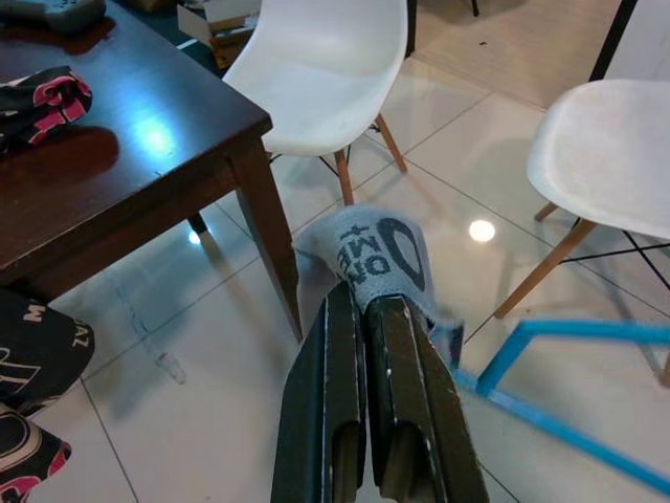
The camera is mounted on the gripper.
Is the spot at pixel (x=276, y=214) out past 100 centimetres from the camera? No.
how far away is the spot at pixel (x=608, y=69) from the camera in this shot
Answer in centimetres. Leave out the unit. 111.2
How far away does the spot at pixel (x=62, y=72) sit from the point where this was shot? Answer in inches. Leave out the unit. 16.7
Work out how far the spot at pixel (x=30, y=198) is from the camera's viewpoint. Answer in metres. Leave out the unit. 0.401
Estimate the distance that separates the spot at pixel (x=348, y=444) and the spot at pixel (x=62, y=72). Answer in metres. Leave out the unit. 0.501
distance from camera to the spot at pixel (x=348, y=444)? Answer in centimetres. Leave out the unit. 6.8
